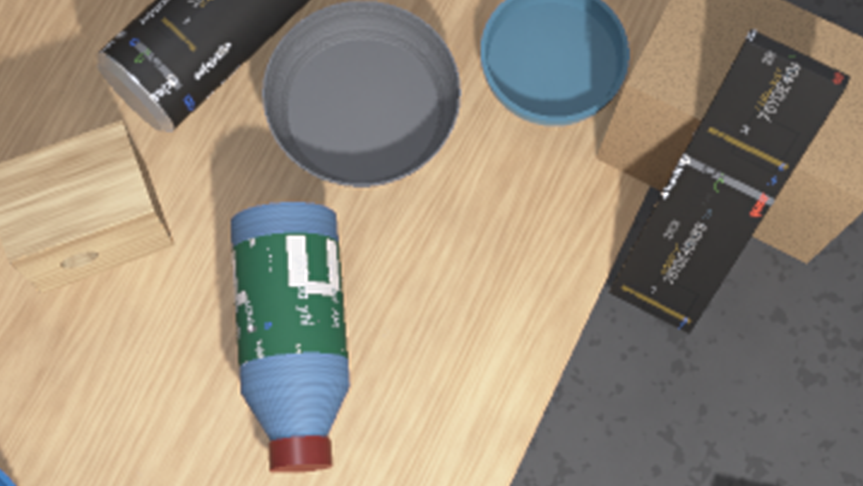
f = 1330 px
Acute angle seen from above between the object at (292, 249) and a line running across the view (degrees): 85
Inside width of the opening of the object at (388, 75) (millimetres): 98
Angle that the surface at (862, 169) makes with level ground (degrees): 0
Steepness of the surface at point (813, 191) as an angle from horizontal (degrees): 89
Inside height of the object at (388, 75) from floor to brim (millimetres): 23
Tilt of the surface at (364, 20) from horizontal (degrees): 66
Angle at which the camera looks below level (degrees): 73
